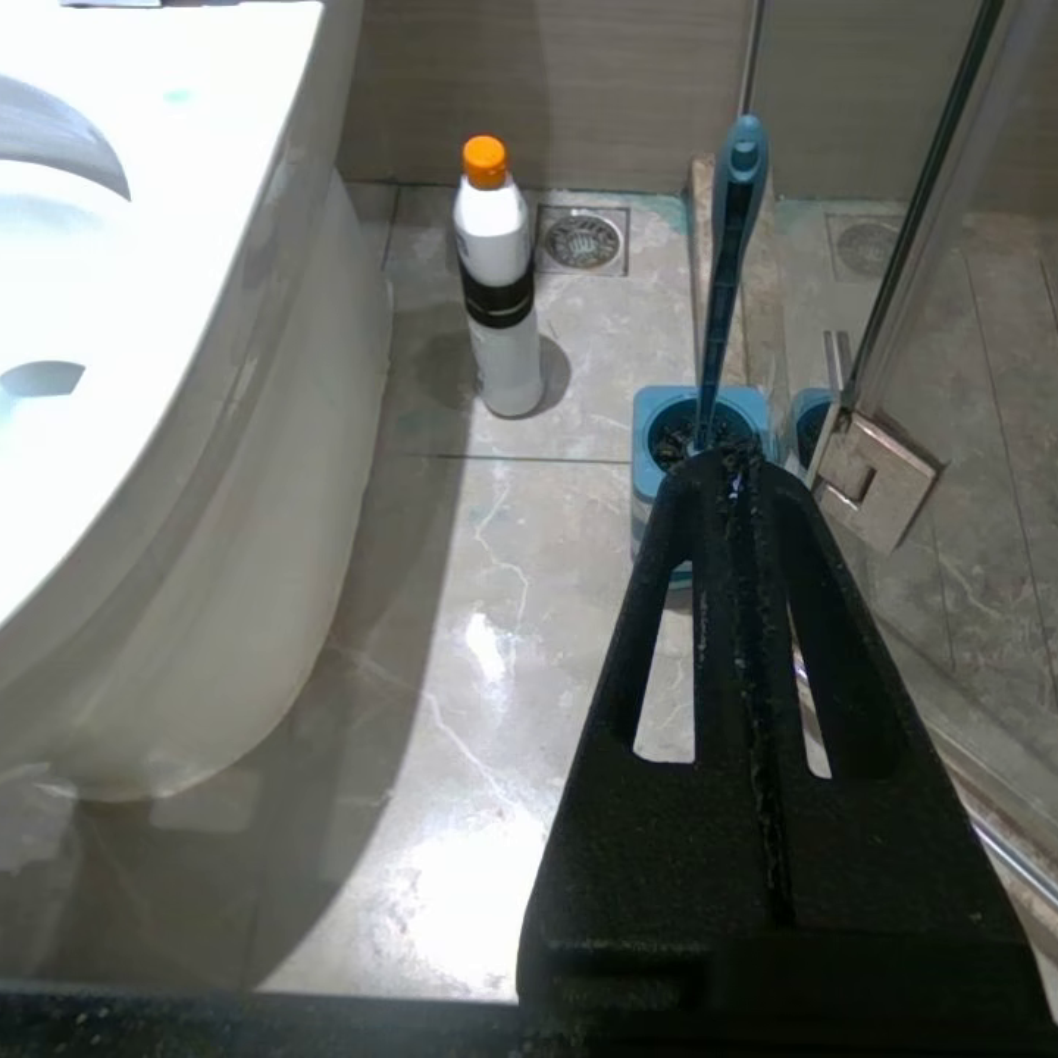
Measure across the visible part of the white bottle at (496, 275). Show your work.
Actual span ≈ 5.6 cm
Edge pixels: (463, 280), (533, 271)
Apparent span = √((533 − 463)² + (280 − 271)²) = 71 px
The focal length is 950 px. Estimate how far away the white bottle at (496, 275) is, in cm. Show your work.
Distance from the camera = focal length × actual span ÷ apparent span = 950 × 5.6 ÷ 71 = 74.9 cm
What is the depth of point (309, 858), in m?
0.695
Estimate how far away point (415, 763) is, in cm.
73.1
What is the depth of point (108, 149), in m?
0.502
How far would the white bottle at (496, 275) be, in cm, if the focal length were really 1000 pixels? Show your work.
Distance from the camera = focal length × actual span ÷ apparent span = 1000 × 5.6 ÷ 71 = 78.9 cm
